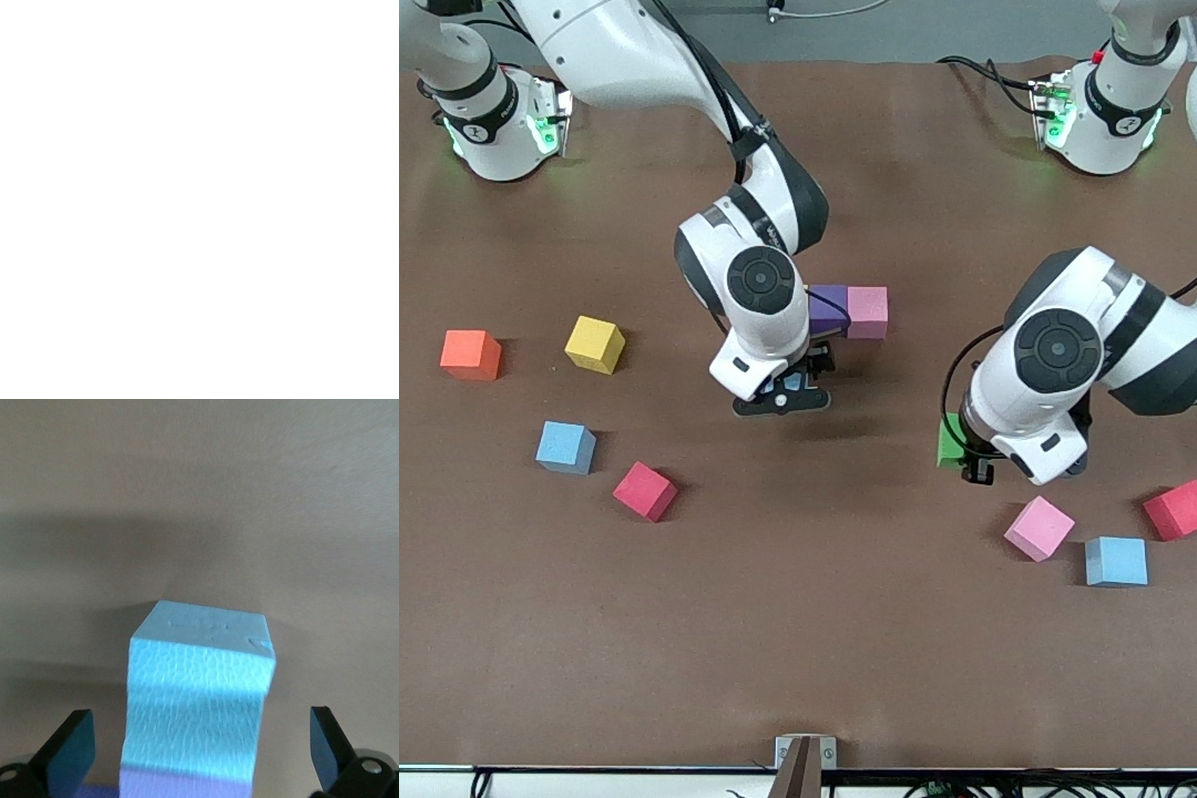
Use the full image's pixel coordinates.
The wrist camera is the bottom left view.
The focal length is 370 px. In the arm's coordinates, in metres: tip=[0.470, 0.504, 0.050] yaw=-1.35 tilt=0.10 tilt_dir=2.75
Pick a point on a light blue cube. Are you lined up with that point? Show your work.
Light blue cube: at (200, 684)
Going straight down, the gripper lands at: (202, 714)
Gap right in the image ≈ 0.001 m
Gap up in the image ≈ 0.021 m
Image right, in the arm's axes = (cos(yaw), sin(yaw)) = (cos(-1.35), sin(-1.35)) = (0.219, -0.976)
Image up, in the arm's axes = (-sin(yaw), cos(yaw)) = (0.976, 0.219)
Move = gap right × image right + gap up × image up = 0.001 × (0.219, -0.976) + 0.021 × (0.976, 0.219) = (0.021, 0.004) m
New position = tip + move = (0.470, 0.504) + (0.021, 0.004) = (0.491, 0.508) m
Length of the move = √(0.021² + 0.004²) = 0.021 m
Lined up (within 0.02 m)? 0.021 ≥ 0.02, so no
